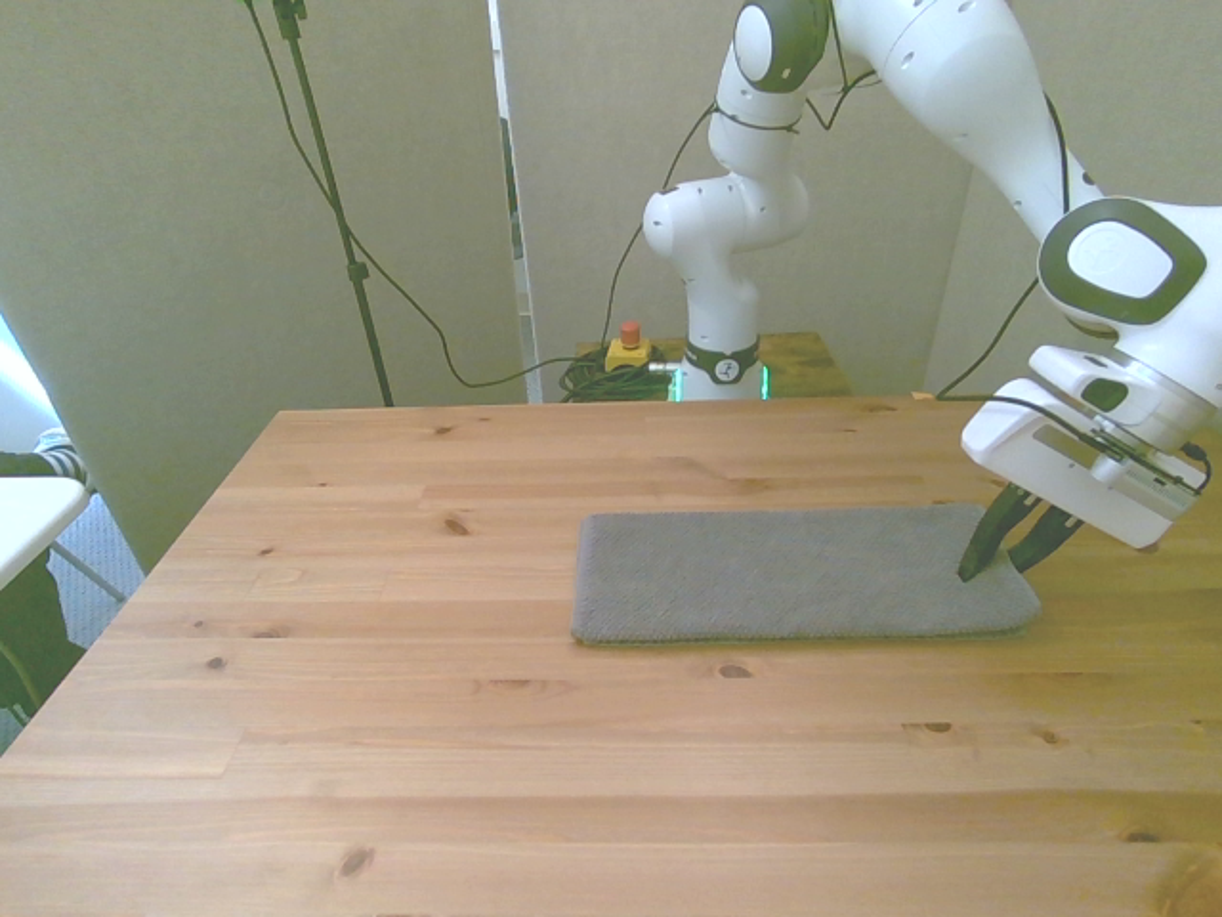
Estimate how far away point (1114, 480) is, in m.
0.599
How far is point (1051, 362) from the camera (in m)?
0.571
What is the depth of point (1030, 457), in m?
0.587
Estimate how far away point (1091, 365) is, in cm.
56.2
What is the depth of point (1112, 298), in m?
0.553
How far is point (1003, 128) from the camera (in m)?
0.665
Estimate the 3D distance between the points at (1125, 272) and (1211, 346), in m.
0.078
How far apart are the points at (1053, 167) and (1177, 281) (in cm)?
20.4
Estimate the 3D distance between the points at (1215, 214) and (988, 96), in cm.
20.4
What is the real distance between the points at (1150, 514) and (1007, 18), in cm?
43.0
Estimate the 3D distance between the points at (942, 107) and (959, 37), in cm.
5.5
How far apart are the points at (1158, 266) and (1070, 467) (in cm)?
15.9
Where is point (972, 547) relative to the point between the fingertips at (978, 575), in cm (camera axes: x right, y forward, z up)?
-1.1, -1.3, 2.7
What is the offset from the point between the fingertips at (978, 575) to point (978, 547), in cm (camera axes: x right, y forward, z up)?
-1.0, -2.0, 2.8
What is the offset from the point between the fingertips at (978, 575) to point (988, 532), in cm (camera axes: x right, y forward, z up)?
-0.5, -2.7, 4.2
